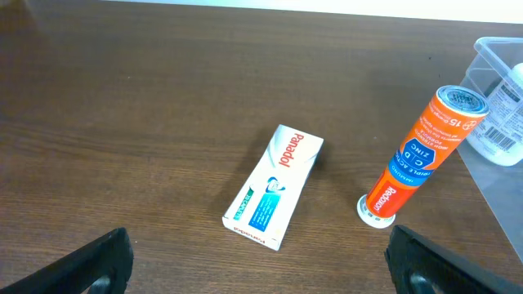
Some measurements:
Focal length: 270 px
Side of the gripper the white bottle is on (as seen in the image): right
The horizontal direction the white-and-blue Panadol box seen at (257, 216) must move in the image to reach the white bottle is right.
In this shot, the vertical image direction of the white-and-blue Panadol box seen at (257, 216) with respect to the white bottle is down.
